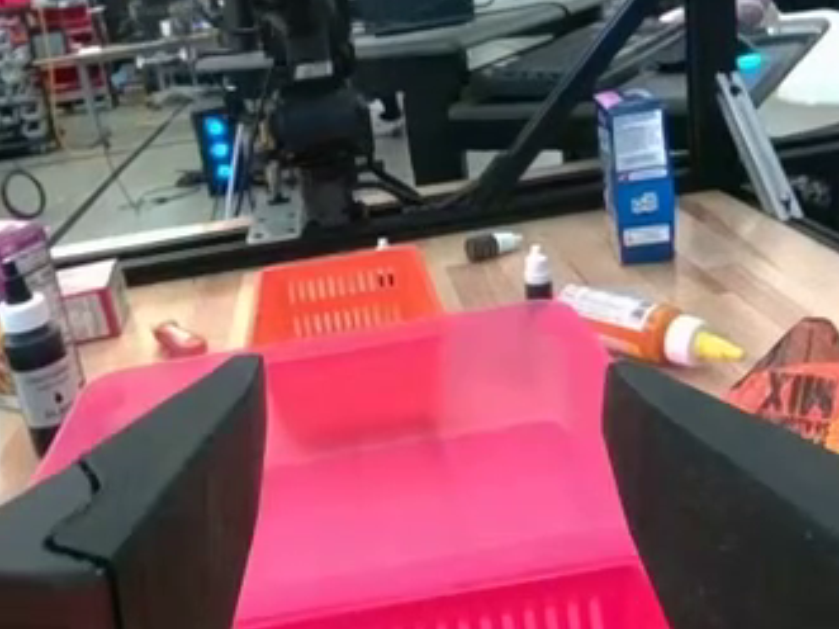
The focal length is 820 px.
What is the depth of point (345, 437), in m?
0.438
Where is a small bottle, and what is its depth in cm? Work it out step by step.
Pixel: (41, 358)
Edge pixels: (8, 364), (66, 345)
Size in the image = sqrt((66 - 8)**2 + (364 - 345)**2) = 61 px
Physical size ~ 3.3 cm
Distance = focal length * physical size / size in the image = 820 * 3.3 / 61 = 44.4 cm
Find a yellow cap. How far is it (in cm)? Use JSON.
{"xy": [713, 346], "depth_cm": 44.0}
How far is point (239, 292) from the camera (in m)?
0.688
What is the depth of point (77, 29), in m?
4.041
